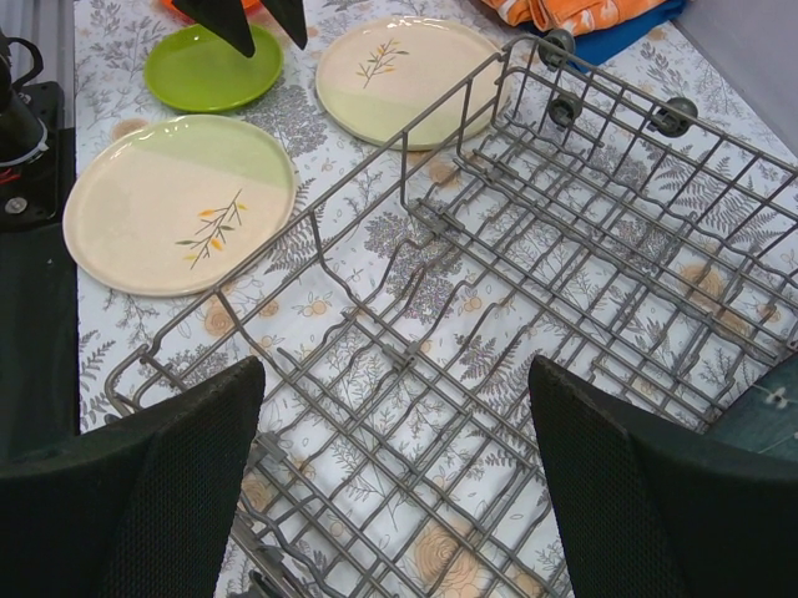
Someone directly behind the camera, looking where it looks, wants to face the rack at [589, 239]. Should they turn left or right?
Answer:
right
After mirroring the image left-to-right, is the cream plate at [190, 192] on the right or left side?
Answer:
right
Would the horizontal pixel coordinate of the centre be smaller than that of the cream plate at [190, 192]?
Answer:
no
